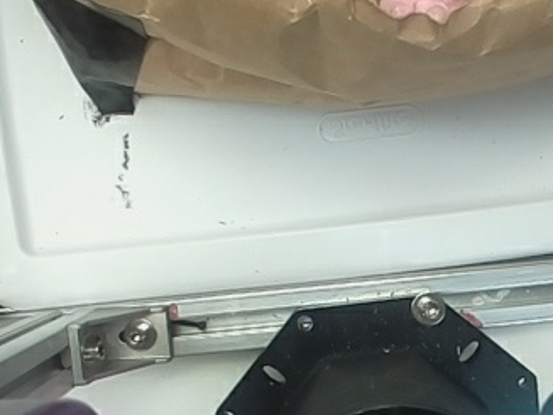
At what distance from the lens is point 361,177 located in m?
0.272

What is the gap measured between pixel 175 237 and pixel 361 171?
9.7 cm

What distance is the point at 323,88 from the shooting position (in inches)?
7.14

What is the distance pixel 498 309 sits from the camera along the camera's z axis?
0.868ft

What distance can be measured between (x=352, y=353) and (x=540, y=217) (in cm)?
11.2

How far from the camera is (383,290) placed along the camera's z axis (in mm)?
270

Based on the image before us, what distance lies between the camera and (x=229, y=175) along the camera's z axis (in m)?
0.277

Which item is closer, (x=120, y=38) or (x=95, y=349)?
(x=120, y=38)

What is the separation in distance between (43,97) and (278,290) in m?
0.152

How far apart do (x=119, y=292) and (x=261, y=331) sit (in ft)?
0.241

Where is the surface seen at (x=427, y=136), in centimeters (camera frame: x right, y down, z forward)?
(7.3, -3.5, 27.1)

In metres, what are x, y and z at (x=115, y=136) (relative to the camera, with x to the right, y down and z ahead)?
(-0.080, -0.035, 0.282)

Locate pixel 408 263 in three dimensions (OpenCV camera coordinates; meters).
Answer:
(0.064, 0.027, 0.268)

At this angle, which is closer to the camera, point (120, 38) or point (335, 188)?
point (120, 38)

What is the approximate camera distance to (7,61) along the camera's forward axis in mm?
287

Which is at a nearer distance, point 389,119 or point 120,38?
point 120,38

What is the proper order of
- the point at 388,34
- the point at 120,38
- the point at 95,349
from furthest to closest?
the point at 95,349 → the point at 120,38 → the point at 388,34

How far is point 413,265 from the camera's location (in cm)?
26.8

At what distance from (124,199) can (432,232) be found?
152 millimetres

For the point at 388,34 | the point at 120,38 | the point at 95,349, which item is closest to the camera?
the point at 388,34

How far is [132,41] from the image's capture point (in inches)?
8.24

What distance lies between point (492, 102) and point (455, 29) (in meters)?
0.143

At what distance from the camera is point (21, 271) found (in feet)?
0.934
